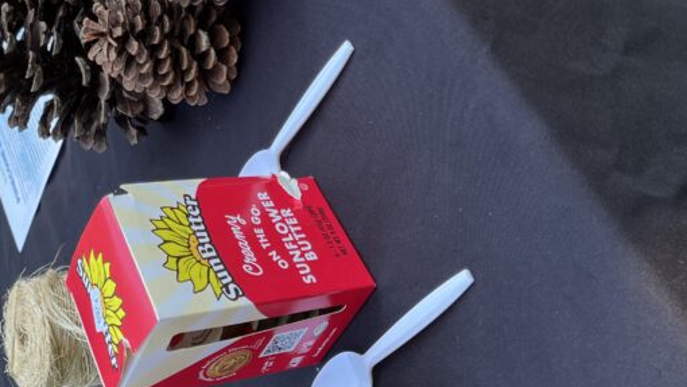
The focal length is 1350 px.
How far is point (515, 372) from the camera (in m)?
0.74
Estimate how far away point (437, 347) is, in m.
0.78
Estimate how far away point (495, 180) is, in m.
0.75
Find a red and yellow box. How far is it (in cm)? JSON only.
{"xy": [213, 282], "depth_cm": 76.4}
